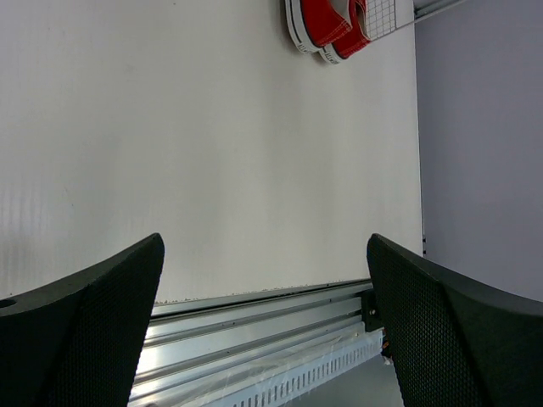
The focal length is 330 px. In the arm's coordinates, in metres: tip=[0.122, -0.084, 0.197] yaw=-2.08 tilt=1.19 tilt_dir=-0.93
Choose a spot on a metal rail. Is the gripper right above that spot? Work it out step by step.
Metal rail: pixel (255, 326)
Where the gripper would land: (106, 247)
Error right in the image: about 0.176 m
Error up in the image: about -0.092 m
Image right, in the arm's axes = (cos(yaw), sin(yaw)) = (cos(-2.08), sin(-2.08)) = (-0.487, -0.873)
Image up, in the arm's axes = (-sin(yaw), cos(yaw)) = (0.873, -0.487)
Move = error right * image right + error up * image up = 0.176 * (-0.487, -0.873) + (-0.092) * (0.873, -0.487) = (-0.166, -0.109) m
Goal = tip + move = (0.122, -0.084) + (-0.166, -0.109) = (-0.044, -0.193) m
Length of the move = sqrt((-0.166)^2 + (-0.109)^2) = 0.199 m
Lined up (within 0.02 m)? 0.199 >= 0.02, so no
